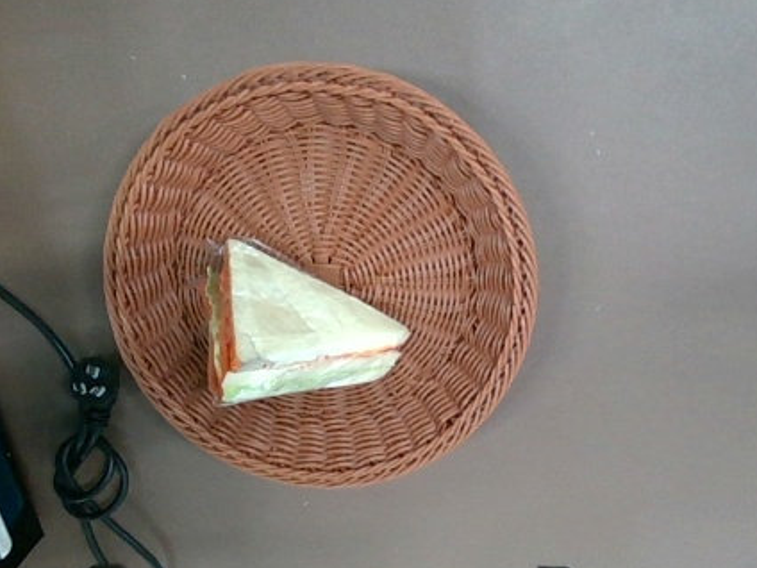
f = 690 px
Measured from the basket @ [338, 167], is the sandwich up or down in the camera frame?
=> down
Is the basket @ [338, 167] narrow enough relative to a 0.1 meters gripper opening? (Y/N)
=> N
